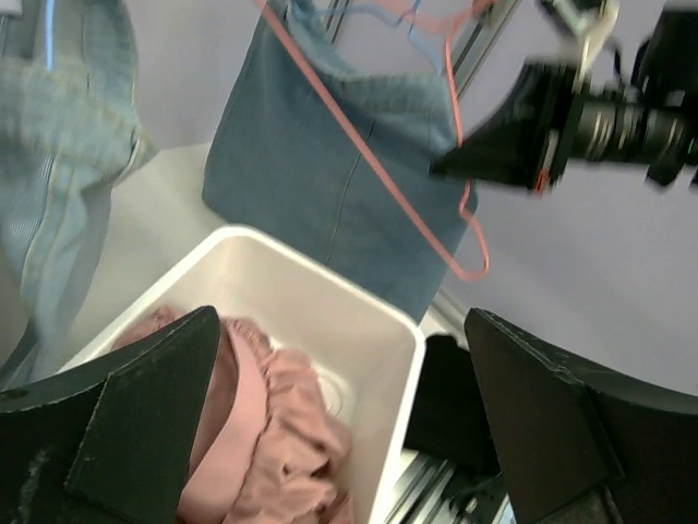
<question>how far is it the spot at pixel <588, 90> to the spot at pixel <519, 234>
(in inches)</question>
<answer>distance from the spot at pixel <588, 90> to the spot at pixel <519, 234> is roughly 19.4 inches</answer>
<question>how far is it the spot at pixel <274, 417> to the spot at pixel <127, 143>
(in inches)</question>
<answer>distance from the spot at pixel <274, 417> to the spot at pixel <127, 143> is roughly 9.1 inches</answer>
<question>how far is it the spot at pixel <603, 405> to the spot at pixel <676, 48>
(in inches)</question>
<answer>distance from the spot at pixel <603, 405> to the spot at pixel <676, 48> is roughly 14.0 inches</answer>
<question>Find which of the spot at pixel <588, 90> and the spot at pixel <603, 405> lies farther from the camera.</question>
<answer>When the spot at pixel <588, 90> and the spot at pixel <603, 405> are compared by camera distance, the farther is the spot at pixel <588, 90>.</answer>
<question>What depth does the camera see the spot at pixel <416, 503> at? (in inches)</question>
<answer>In camera coordinates, the spot at pixel <416, 503> has a depth of 21.2 inches.</answer>
